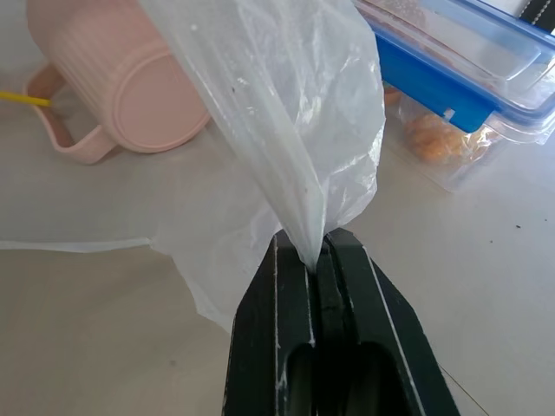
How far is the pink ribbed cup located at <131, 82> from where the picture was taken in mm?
166 mm
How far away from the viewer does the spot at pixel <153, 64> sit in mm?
167 mm
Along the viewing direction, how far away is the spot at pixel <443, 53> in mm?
217 mm
